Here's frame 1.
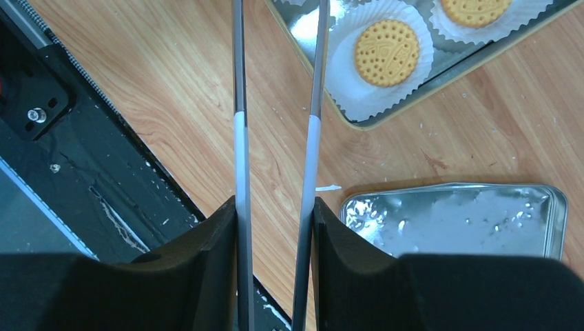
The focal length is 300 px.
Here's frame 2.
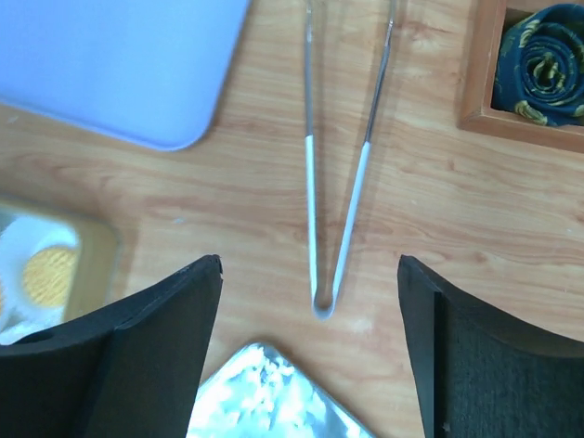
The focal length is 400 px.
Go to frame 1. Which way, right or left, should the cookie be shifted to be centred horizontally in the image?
Left.
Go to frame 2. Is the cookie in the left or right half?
Left.
